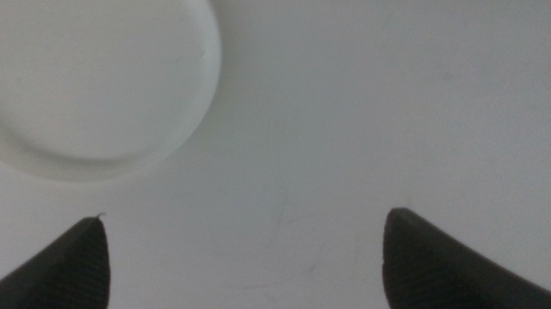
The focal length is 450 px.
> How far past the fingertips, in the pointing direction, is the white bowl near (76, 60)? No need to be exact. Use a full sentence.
Projected onto the approach axis, the distance from the fingertips to the white bowl near (76, 60) comes to 0.22 m.
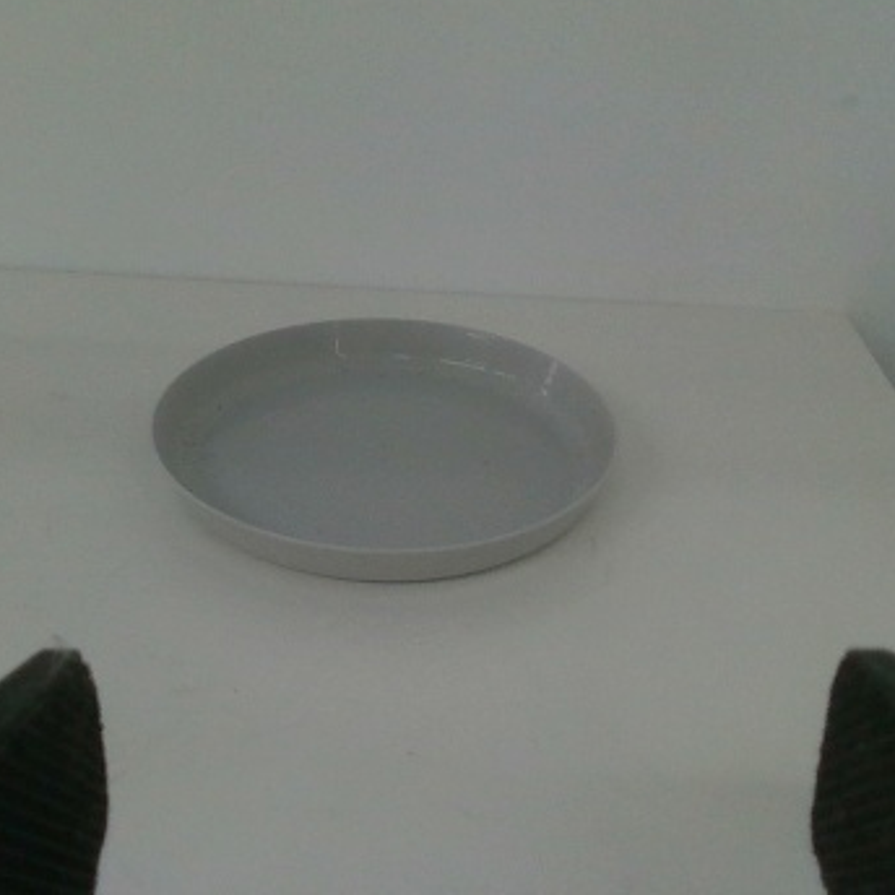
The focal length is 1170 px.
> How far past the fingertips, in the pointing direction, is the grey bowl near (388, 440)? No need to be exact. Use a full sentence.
Projected onto the approach axis, the distance from the fingertips to the grey bowl near (388, 440) comes to 0.35 m.
